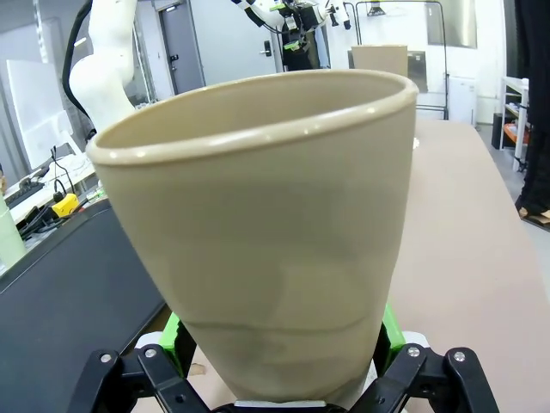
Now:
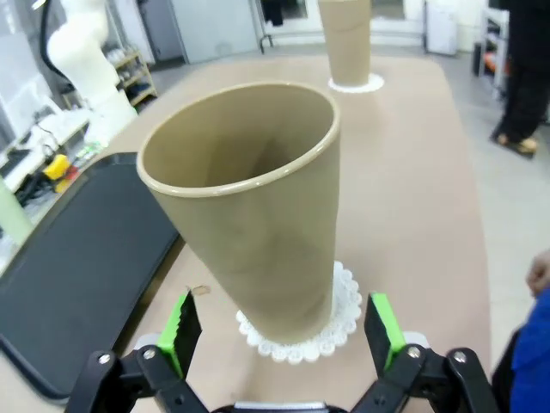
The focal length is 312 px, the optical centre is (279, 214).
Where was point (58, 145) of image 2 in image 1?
[71, 184]
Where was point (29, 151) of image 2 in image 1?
[42, 184]
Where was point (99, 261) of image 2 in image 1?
[80, 309]
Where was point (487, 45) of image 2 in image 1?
[507, 115]
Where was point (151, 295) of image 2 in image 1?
hidden
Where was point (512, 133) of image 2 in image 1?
[532, 205]
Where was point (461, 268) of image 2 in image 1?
[526, 344]
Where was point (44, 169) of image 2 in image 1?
[52, 205]
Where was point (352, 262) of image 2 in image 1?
hidden
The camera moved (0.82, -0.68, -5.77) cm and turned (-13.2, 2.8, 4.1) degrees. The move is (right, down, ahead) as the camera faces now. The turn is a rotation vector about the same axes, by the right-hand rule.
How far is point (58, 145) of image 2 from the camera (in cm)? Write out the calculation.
In image 1: (71, 184)
Lens distortion: too large to triangulate
Estimated depth ≈ 85.0 cm
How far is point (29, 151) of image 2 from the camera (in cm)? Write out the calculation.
In image 1: (42, 184)
Lens distortion: too large to triangulate
Estimated depth ≈ 86.7 cm
